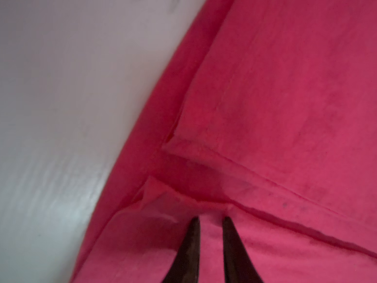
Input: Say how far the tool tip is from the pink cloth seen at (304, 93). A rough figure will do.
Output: Distance is 3 inches.
